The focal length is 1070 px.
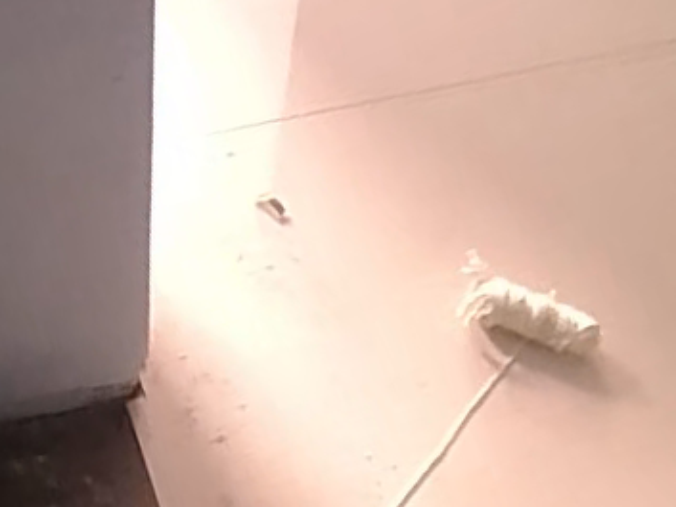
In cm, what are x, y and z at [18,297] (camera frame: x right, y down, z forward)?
(-19.1, 2.6, 62.5)

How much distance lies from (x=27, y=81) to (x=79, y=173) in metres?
0.07

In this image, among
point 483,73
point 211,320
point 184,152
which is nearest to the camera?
point 211,320

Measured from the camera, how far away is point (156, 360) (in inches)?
30.60

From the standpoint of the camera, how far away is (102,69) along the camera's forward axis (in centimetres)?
52.6

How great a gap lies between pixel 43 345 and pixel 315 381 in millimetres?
212

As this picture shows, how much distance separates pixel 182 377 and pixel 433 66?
39.9cm

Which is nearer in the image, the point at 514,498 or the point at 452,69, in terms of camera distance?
the point at 514,498

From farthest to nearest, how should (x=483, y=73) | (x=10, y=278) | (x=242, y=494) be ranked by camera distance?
1. (x=483, y=73)
2. (x=242, y=494)
3. (x=10, y=278)

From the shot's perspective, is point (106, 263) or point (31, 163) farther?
point (106, 263)

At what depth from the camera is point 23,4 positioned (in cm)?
47.6

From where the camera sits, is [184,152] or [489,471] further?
[184,152]

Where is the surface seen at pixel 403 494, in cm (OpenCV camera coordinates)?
(4.5, 16.8, 75.1)

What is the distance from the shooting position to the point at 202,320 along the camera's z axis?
811mm

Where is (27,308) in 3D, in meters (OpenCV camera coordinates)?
(-0.189, 0.033, 0.638)

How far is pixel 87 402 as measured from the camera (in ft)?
2.45

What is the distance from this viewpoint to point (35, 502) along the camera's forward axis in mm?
724

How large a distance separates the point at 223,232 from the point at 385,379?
0.18 meters

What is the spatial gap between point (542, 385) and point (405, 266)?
0.455 ft

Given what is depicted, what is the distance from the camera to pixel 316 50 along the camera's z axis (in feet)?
3.27

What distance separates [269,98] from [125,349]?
0.33 meters

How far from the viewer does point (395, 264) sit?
2.829 ft

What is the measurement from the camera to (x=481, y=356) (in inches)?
32.38
